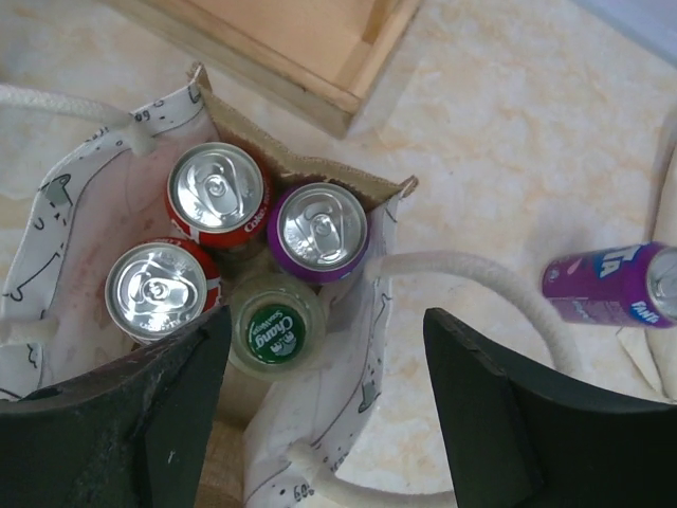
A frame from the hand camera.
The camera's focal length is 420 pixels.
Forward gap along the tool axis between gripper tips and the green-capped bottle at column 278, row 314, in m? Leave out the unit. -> 0.019
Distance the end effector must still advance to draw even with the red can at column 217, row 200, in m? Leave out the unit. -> 0.097
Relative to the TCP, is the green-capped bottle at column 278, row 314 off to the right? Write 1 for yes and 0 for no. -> 0
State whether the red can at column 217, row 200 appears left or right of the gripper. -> left
